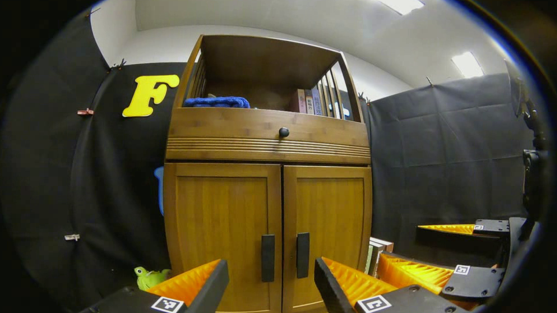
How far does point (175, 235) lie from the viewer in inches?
13.47

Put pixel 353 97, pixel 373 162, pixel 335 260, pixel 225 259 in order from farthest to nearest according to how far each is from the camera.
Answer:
1. pixel 373 162
2. pixel 353 97
3. pixel 335 260
4. pixel 225 259

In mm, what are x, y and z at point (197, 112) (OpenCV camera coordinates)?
(-205, -132, 431)

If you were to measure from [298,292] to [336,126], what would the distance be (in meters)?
0.556

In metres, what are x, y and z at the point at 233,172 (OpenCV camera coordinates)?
(-0.104, 0.041, 0.418)

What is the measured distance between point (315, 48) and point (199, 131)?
627 millimetres

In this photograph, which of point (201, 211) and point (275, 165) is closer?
point (201, 211)

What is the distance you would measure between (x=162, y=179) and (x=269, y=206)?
2.032 ft

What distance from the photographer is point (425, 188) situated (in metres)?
0.875

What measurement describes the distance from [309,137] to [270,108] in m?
0.487

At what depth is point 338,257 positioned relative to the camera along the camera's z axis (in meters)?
0.432

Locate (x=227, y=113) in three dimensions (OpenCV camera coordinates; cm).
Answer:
(-12.9, -12.8, 45.1)

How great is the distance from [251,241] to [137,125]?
849mm

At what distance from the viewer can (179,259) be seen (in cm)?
33.1

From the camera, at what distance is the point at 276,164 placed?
17.69 inches

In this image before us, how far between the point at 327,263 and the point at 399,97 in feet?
4.854

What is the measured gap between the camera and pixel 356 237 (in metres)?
0.457

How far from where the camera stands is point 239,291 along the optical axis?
35.6 centimetres

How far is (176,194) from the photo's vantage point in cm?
36.8

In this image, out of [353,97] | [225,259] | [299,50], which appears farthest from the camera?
[299,50]

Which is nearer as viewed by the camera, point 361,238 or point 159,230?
point 361,238

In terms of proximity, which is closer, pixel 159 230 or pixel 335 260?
pixel 335 260

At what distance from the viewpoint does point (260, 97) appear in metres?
0.903
